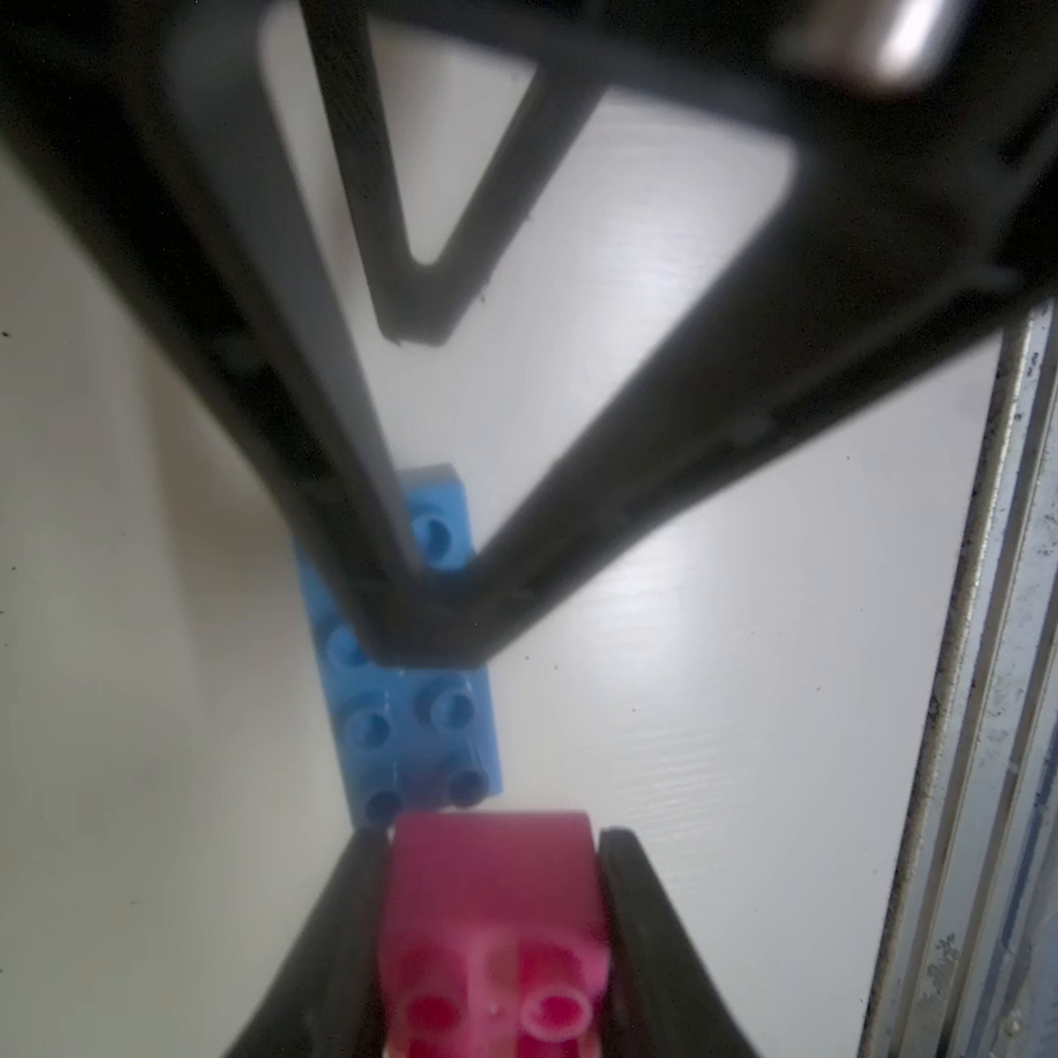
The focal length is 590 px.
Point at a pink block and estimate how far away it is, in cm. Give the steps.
Location: (494, 931)
Edge pixels: (380, 935), (607, 935)
Apparent size = 607 - 380 = 227 px
Actual size ≈ 2.8 cm
Depth = focal length · actual size / apparent size = 590 · 2.8 / 227 = 7.3 cm
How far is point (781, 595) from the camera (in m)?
0.212
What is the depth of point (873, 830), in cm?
25.5
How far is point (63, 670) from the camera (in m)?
0.170
